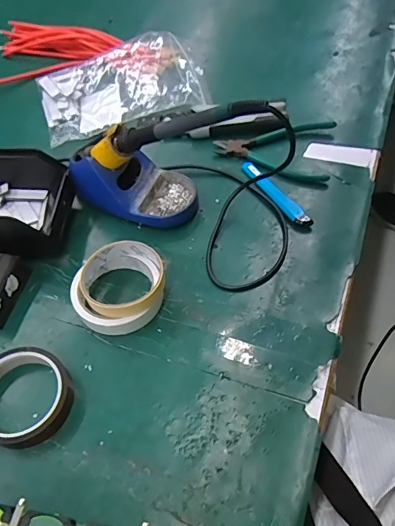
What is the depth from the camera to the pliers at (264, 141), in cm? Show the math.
Edges: (215, 141), (322, 131)
Actual size parallel to the image plane ≈ 13.6 cm
Size in pixels = √((322 − 215)² + (141 − 131)²) = 107 px
Focal length ≈ 440 px
Distance from the camera = focal length × actual size ÷ size in pixels = 440 × 13.6 ÷ 107 = 55.9 cm
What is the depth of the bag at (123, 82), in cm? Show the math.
Edges: (41, 107), (201, 66)
Actual size parallel to the image plane ≈ 23.3 cm
Size in pixels = √((201 − 41)² + (107 − 66)²) = 165 px
Distance from the camera = focal length × actual size ÷ size in pixels = 440 × 23.3 ÷ 165 = 62.1 cm
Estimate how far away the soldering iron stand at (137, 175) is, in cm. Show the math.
Edges: (84, 147), (182, 225)
Actual size parallel to the image plane ≈ 14.3 cm
Size in pixels = √((182 − 84)² + (225 − 147)²) = 125 px
Distance from the camera = focal length × actual size ÷ size in pixels = 440 × 14.3 ÷ 125 = 50.3 cm
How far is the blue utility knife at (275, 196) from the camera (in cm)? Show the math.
Edges: (244, 163), (307, 226)
Actual size parallel to the image plane ≈ 10.7 cm
Size in pixels = √((307 − 244)² + (226 − 163)²) = 89 px
Distance from the camera = focal length × actual size ÷ size in pixels = 440 × 10.7 ÷ 89 = 52.9 cm
